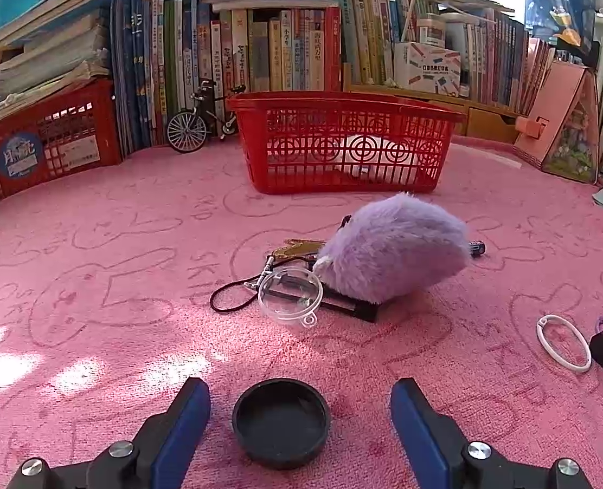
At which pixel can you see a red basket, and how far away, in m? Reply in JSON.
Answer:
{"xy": [345, 148], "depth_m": 0.271}

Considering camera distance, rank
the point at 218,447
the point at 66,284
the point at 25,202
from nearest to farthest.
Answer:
the point at 218,447 → the point at 66,284 → the point at 25,202

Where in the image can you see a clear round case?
(290, 292)

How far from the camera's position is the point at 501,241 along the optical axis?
0.23 metres

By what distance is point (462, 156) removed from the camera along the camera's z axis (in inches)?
18.60

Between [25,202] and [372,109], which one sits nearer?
[372,109]

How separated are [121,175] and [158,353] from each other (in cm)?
33.0

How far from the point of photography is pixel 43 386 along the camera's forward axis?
0.361 ft

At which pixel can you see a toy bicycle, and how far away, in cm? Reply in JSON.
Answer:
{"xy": [198, 117], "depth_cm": 45.7}

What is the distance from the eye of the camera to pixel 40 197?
0.35 meters

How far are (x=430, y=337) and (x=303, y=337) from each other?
0.06 meters

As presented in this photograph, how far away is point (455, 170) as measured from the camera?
0.40 meters

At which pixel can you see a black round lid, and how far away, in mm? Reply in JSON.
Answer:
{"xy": [281, 422], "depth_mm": 105}

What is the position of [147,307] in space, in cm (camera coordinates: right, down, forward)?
(-8.2, 3.2, 16.1)

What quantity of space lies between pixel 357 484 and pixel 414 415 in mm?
33

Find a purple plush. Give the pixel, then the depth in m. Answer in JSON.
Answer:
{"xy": [394, 254], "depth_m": 0.119}

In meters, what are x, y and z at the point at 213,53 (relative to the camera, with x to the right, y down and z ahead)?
(-0.135, -0.309, 0.454)

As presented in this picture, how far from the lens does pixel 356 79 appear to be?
1.791 ft

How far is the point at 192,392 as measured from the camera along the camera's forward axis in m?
0.10

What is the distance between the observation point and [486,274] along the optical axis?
0.19m

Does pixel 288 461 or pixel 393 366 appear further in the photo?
pixel 393 366

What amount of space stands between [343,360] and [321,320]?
0.085 feet

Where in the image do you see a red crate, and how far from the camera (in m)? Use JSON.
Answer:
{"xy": [36, 150], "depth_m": 0.393}
